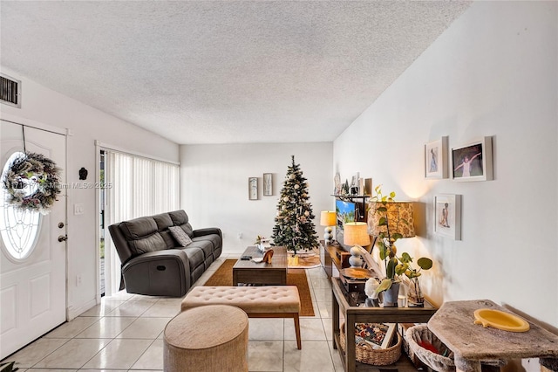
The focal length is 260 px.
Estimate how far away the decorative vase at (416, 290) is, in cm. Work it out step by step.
Edges: (413, 278), (418, 307)
Actual size ≈ 21.6 cm
Apparent size = sqrt((418 - 413)^2 + (307 - 278)^2) = 29 px
Distance = focal length * actual size / apparent size = 260 * 21.6 / 29 = 193.7 cm
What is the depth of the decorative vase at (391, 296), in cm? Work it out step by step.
Edges: (392, 282), (389, 307)
Actual size ≈ 17.9 cm
Apparent size = sqrt((392 - 389)^2 + (307 - 282)^2) = 25 px
Distance = focal length * actual size / apparent size = 260 * 17.9 / 25 = 186.2 cm
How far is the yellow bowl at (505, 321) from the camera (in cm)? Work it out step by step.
Edges: (473, 315), (529, 324)
Actual size ≈ 24.8 cm
Apparent size = sqrt((529 - 473)^2 + (324 - 315)^2) = 57 px
Distance = focal length * actual size / apparent size = 260 * 24.8 / 57 = 113.1 cm
